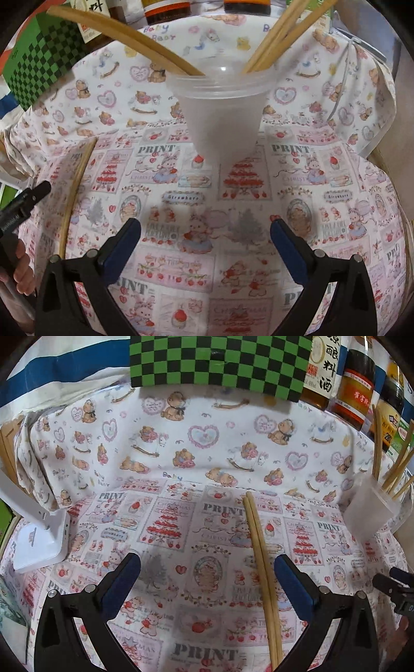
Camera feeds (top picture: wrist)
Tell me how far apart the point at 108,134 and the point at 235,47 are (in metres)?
0.243

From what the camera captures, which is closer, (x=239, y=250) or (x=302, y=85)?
(x=239, y=250)

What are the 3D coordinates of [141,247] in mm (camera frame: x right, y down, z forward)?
(-61, 70, 131)

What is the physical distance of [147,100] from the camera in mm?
197

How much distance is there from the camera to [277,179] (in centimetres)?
15.4

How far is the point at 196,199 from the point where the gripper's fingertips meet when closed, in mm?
29

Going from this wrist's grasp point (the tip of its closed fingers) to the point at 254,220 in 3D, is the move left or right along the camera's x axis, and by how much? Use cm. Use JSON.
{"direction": "right", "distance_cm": 4.3}

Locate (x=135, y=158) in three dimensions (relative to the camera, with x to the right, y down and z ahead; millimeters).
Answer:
(-92, -20, 194)

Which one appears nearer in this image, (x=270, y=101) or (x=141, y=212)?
(x=141, y=212)

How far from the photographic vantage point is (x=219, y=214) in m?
0.142

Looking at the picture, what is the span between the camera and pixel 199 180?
165 mm

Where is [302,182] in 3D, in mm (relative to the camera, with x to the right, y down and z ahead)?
(104, 9, 147)

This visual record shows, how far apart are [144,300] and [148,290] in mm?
12

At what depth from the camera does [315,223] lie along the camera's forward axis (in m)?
0.122

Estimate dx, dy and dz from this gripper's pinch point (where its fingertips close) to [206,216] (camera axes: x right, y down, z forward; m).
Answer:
(-0.001, 0.002, 0.014)

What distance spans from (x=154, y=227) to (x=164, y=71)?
18.0 centimetres

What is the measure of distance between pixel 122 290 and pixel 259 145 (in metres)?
0.218

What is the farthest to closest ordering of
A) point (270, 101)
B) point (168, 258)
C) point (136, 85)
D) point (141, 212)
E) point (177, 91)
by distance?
point (270, 101)
point (136, 85)
point (141, 212)
point (168, 258)
point (177, 91)

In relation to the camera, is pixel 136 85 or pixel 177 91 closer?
pixel 177 91

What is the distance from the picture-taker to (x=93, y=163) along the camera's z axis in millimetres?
203

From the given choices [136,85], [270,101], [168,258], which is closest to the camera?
[168,258]

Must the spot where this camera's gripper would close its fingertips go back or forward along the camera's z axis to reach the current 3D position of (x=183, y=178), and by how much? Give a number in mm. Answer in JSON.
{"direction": "forward", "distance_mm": 40}

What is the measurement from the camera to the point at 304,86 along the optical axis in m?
0.161

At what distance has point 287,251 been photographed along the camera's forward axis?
77mm

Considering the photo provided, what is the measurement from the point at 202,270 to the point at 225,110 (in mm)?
128

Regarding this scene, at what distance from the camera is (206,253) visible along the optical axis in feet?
0.405

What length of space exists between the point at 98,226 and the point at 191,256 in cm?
11.5
